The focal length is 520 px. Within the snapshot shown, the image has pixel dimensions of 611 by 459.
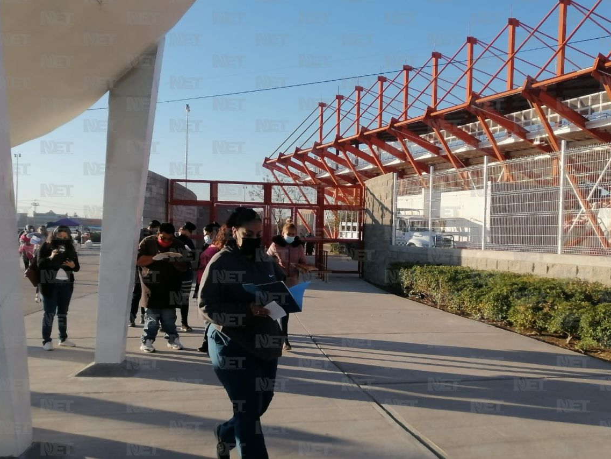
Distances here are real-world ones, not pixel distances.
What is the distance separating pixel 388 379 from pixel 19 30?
15.0 feet

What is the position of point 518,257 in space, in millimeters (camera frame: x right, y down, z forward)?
(3864, 507, 9551)

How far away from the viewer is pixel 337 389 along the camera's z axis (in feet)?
16.5

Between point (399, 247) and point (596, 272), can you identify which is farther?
point (399, 247)

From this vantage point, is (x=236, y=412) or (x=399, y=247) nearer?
(x=236, y=412)

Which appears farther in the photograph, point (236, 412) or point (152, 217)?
point (152, 217)

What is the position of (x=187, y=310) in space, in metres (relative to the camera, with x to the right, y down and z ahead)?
(-1.76, 1.21, 7.77)

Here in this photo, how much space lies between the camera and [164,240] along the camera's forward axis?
6.44 metres

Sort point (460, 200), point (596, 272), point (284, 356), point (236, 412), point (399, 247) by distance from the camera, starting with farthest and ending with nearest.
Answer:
point (399, 247) → point (460, 200) → point (596, 272) → point (284, 356) → point (236, 412)

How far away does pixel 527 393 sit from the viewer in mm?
4950

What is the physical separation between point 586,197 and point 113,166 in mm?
6953

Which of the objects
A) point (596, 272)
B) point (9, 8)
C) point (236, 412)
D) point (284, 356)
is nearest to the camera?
point (236, 412)

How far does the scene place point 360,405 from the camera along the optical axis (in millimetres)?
4566

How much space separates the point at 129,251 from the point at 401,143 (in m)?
30.7

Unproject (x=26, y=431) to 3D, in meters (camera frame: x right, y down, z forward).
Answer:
(-1.84, 1.34, 3.44)

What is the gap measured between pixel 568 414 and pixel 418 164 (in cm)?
3243

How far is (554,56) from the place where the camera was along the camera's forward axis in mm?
21955

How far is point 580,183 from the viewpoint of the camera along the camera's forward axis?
8316mm

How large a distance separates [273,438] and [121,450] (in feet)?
3.52

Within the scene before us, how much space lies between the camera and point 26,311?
9.42 meters

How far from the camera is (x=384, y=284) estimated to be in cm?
1440

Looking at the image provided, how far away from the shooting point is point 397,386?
5.15 meters

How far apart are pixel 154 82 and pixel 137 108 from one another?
322 mm
